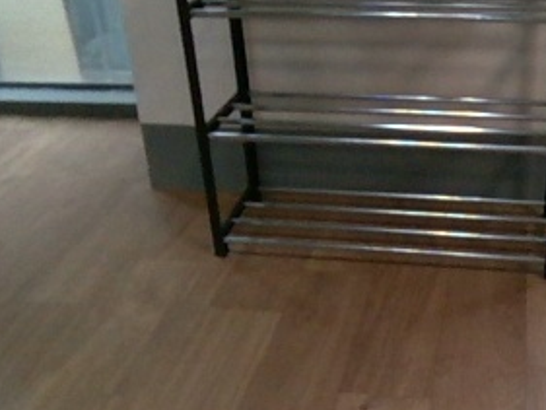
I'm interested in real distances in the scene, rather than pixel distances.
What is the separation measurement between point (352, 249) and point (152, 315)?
316 mm

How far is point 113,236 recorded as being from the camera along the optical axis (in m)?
1.283

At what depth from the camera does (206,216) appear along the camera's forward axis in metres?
1.329

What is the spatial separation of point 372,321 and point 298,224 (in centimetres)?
30.9

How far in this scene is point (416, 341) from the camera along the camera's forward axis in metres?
0.958

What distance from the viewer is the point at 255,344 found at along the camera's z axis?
0.981 meters

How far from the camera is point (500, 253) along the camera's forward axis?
45.54 inches

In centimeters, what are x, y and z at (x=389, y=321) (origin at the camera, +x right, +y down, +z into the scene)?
(15.3, 15.2, 100.0)

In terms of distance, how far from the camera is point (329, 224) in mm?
1268

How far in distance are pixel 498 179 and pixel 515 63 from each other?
197 millimetres

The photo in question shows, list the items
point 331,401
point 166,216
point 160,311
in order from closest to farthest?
point 331,401 → point 160,311 → point 166,216

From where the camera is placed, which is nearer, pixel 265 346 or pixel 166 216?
pixel 265 346

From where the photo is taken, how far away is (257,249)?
120.9 centimetres

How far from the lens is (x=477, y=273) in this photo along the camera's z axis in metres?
1.098

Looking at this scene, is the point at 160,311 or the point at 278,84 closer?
the point at 160,311

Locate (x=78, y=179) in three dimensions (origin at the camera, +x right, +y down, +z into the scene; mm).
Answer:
(-352, -42, 1506)

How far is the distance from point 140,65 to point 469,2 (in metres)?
0.568

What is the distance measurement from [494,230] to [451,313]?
0.261m

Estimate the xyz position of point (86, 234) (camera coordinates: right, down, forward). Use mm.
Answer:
(-294, 50, 1296)

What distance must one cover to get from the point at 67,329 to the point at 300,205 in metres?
0.461

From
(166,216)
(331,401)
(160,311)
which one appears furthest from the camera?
(166,216)

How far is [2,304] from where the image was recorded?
3.672ft
